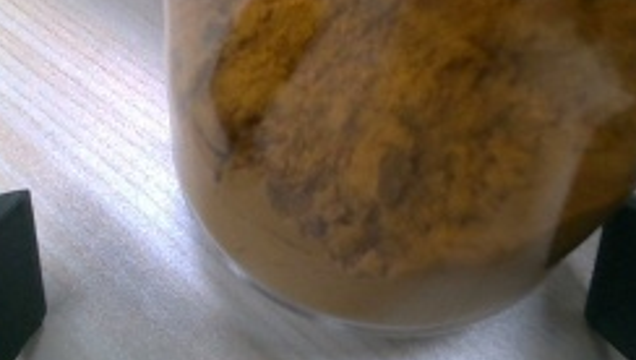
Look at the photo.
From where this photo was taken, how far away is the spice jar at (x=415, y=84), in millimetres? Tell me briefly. The estimated depth of the spice jar at (x=415, y=84) from the camera is 71 mm.
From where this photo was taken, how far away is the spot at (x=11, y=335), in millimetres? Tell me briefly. The estimated depth of the spot at (x=11, y=335) from the camera is 81 mm.
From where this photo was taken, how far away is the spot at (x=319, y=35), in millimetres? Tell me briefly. The estimated depth of the spot at (x=319, y=35) from the camera is 71 mm.
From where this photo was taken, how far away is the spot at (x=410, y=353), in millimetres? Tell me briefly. The estimated depth of the spot at (x=410, y=353) from the camera is 121 mm.
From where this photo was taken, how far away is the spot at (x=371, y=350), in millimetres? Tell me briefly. The estimated depth of the spot at (x=371, y=350) from the camera is 120 mm.
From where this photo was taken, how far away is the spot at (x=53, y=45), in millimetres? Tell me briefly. The estimated depth of the spot at (x=53, y=45) from the camera is 150 mm.
